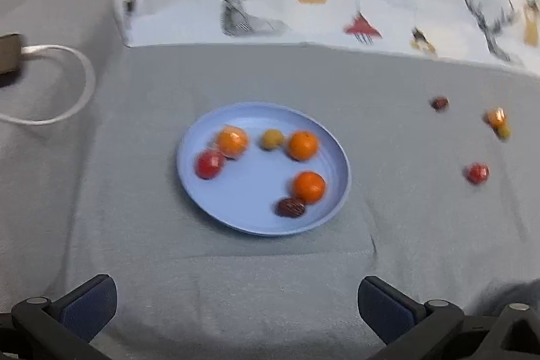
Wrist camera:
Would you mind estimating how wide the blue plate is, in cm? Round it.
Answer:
21 cm
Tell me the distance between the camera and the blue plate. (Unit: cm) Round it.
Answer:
42 cm
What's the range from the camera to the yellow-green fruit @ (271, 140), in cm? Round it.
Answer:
47 cm
